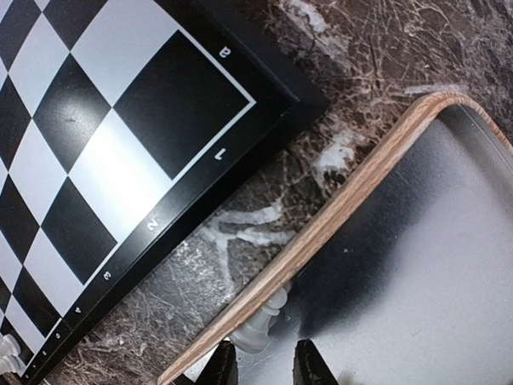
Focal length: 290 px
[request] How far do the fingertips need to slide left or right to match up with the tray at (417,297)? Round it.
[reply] 5 cm right
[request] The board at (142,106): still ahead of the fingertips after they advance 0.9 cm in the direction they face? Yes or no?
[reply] yes
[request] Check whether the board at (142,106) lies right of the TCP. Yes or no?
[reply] no
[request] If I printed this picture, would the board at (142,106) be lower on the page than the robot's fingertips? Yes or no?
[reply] no
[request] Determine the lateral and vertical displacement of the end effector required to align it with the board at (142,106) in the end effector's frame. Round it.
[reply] 4 cm left, 8 cm up
